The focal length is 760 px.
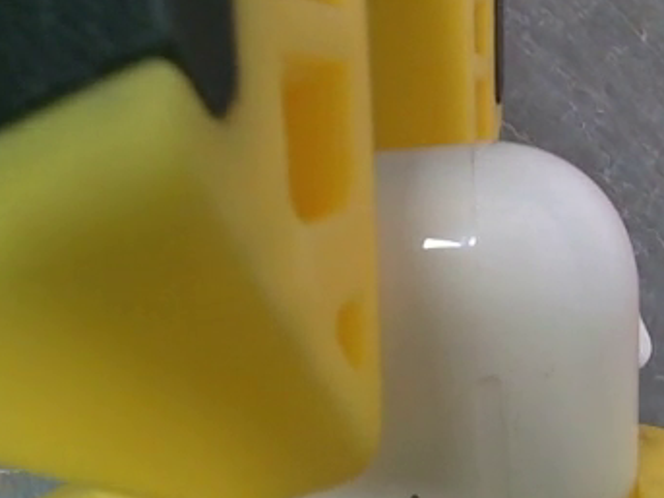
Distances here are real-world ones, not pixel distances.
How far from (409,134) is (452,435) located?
1.43 inches

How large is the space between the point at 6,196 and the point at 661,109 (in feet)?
1.75

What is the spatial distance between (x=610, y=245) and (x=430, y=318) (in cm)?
1.8

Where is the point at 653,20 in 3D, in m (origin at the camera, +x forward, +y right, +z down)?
(0.545, 0.248, -0.177)

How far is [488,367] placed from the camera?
6.4 centimetres

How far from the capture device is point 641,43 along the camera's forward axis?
20.85 inches

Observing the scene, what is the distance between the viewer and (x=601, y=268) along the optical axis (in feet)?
0.21

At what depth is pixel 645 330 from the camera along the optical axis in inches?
16.75

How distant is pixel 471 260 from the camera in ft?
0.21

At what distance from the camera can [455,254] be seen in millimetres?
63

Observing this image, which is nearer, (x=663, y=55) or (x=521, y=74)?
(x=521, y=74)

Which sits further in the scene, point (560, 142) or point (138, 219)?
point (560, 142)

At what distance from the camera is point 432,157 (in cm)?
6.9

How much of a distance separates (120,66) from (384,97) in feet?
0.16

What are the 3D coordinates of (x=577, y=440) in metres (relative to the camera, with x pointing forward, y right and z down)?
(0.066, 0.022, 0.017)

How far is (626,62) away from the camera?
1.695 ft

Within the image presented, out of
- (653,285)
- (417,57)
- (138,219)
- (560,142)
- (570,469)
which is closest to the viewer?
(138,219)
